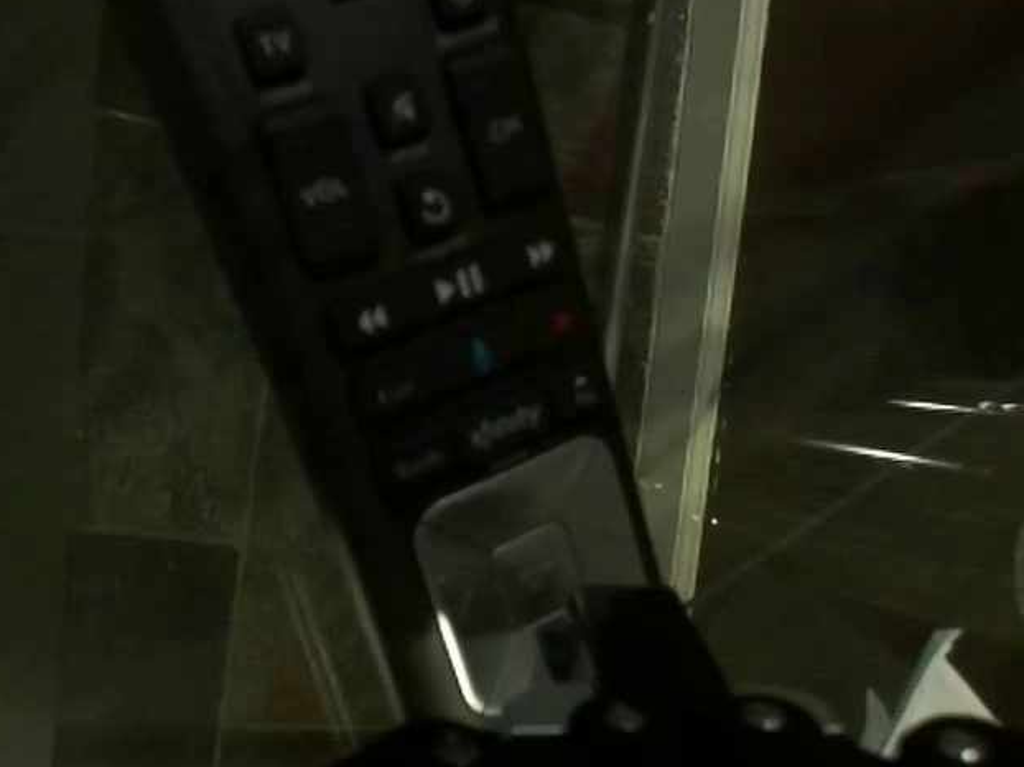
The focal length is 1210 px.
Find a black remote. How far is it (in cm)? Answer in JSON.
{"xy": [320, 38], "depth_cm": 14.9}
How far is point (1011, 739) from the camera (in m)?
0.12
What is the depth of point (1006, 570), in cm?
26.5
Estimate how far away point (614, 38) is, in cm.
21.0
